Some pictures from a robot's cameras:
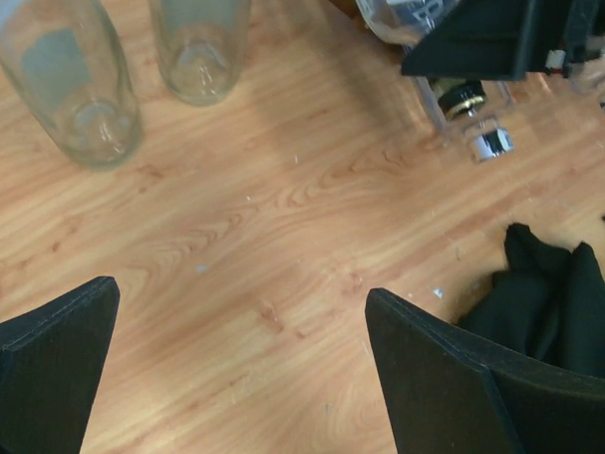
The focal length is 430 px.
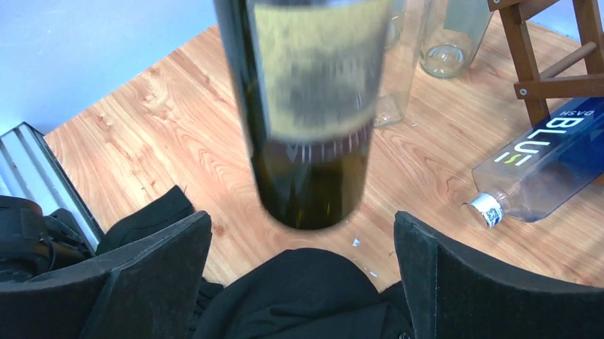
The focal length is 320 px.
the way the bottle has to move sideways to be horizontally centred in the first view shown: right.
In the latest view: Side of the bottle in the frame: right.
